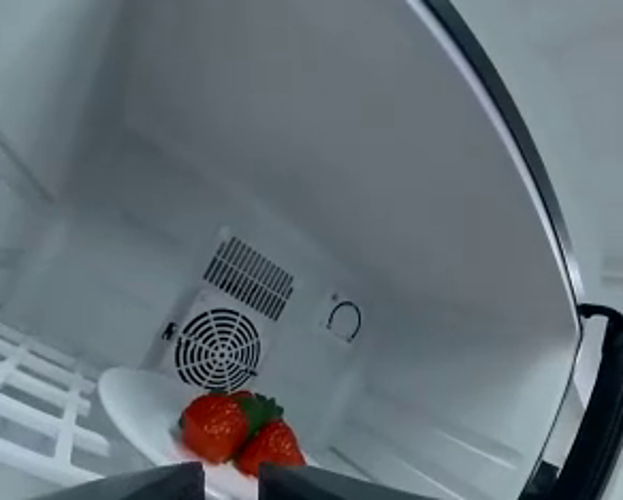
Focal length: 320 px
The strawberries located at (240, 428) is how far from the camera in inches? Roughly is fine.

Approximately 5 inches.

